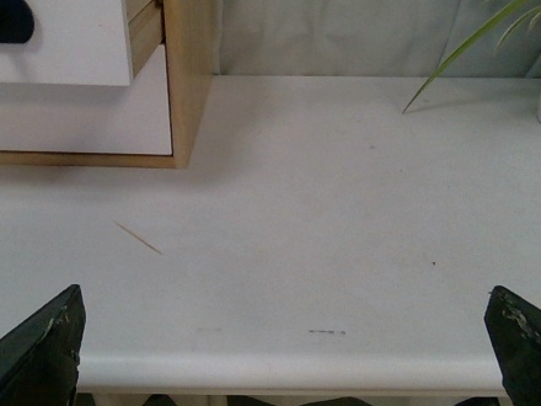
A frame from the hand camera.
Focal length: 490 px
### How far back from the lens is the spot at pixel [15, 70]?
Somewhere near 11.0in.

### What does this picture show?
It shows a mostly bare white surface with a thin tan stick on it, part of a small drawer unit at the upper left, and dark gripper fingers at the lower corners.

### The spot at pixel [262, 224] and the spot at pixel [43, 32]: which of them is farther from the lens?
The spot at pixel [262, 224] is the farther one.

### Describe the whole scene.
A white tabletop with a few small marks fills most of the view, and a thin tan stick lies on its left side. A white and wood-coloured drawer unit stands at the upper left with a drawer pulled open, and green leaves reach in from the upper right in front of a grey backdrop. Two black gripper fingers show at the lower left and lower right.

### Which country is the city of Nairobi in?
Nairobi is in Kenya.

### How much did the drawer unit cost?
The photo can't tell that.

